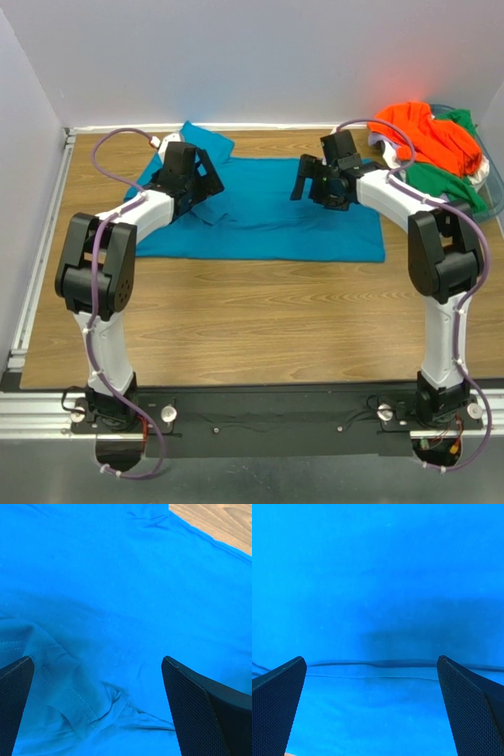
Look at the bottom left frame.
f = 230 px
fingertips → the crumpled sleeve at pixel [2, 643]:
8.3 cm
